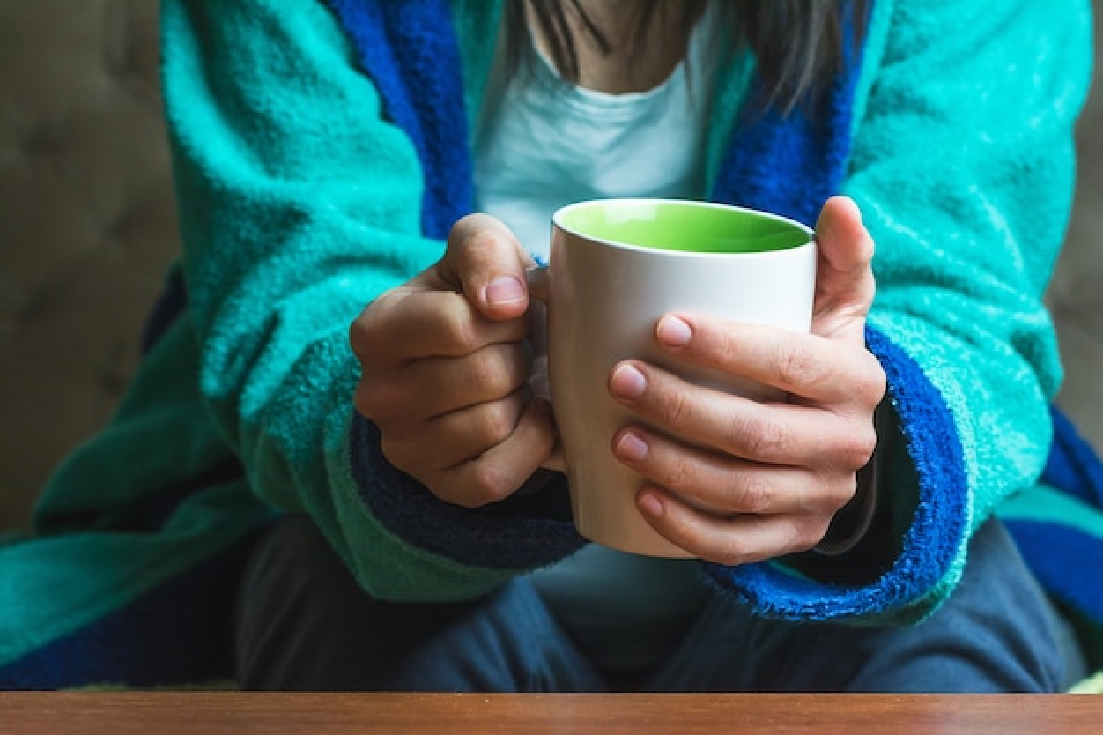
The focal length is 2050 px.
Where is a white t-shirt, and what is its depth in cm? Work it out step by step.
Pixel: (527, 191)
Edge pixels: (591, 90), (622, 667)
Span in the image = √((622 - 591)² + (667 - 90)²) = 578 px
Actual span ≈ 27.0 cm
Depth = focal length × actual span / span in the image = 2050 × 27.0 / 578 = 95.8 cm
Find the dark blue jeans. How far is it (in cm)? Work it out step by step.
Pixel: (710, 651)
Edge pixels: (238, 630), (1070, 644)
Span in the image = √((1070 - 238)² + (644 - 630)²) = 832 px
Actual span ≈ 34.2 cm
Depth = focal length × actual span / span in the image = 2050 × 34.2 / 832 = 84.3 cm
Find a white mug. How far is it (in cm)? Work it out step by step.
Pixel: (626, 312)
Edge pixels: (573, 513), (714, 207)
Span in the image = √((714 - 573)² + (513 - 207)²) = 337 px
Actual span ≈ 10.9 cm
Depth = focal length × actual span / span in the image = 2050 × 10.9 / 337 = 66.3 cm
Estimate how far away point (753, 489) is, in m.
0.684
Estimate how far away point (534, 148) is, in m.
0.967
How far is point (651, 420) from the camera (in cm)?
66.1
